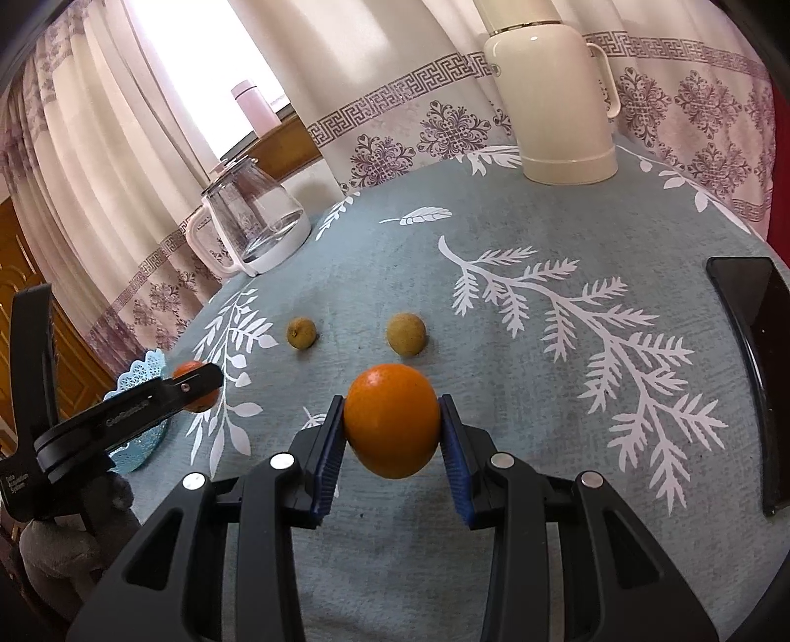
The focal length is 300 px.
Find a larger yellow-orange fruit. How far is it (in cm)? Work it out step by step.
Location: (390, 411)
Edge pixels: (343, 421), (440, 421)
Size in the image = 440 - 343 = 97 px
Physical size ≈ 3.4 cm
Distance from the camera = focal length × physical size / size in the image = 300 × 3.4 / 97 = 10.5 cm
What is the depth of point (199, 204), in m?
0.60
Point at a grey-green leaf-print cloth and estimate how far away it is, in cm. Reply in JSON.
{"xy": [582, 337], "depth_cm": 14.4}
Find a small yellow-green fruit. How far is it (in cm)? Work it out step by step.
Location: (407, 337)
Edge pixels: (406, 312), (406, 356)
Size in the image = 356 - 312 = 44 px
Physical size ≈ 2.8 cm
Distance from the camera = focal length × physical size / size in the image = 300 × 2.8 / 44 = 19.1 cm
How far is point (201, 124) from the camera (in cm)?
59.5
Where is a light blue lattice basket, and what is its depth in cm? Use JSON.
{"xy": [146, 371], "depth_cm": 34.3}
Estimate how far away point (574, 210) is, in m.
0.22
